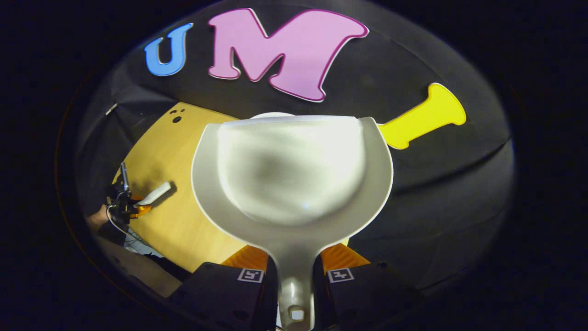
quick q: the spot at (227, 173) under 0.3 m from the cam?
Yes.

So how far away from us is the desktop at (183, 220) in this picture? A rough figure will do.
0.37 m.

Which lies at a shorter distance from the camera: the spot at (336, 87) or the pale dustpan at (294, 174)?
The pale dustpan at (294, 174).

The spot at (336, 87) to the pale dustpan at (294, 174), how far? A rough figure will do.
0.26 m.

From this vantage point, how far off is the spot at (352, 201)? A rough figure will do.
0.15 m.

